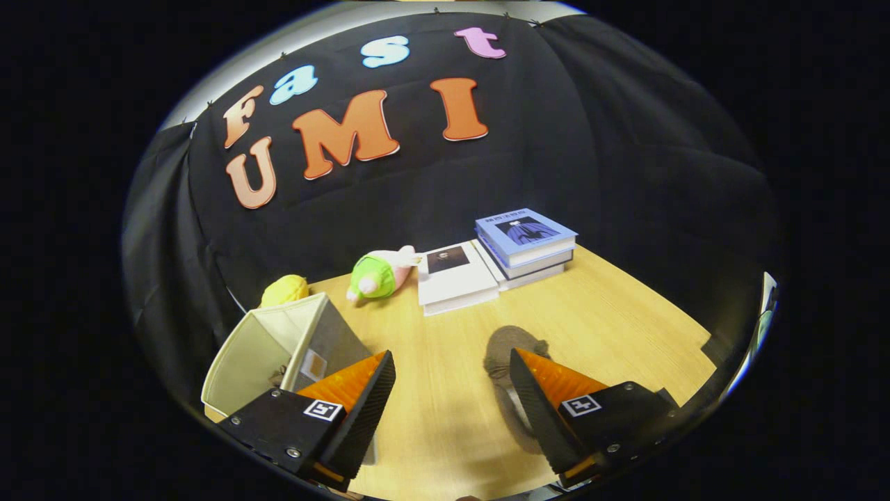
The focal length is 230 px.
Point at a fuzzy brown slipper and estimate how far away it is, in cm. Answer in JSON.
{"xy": [511, 338], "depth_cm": 26.5}
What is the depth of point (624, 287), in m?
0.365
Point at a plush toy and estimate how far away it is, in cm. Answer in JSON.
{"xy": [381, 270], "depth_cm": 48.2}
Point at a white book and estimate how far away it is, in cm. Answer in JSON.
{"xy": [455, 280], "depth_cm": 48.1}
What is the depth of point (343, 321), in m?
0.302
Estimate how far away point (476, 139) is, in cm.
68.2
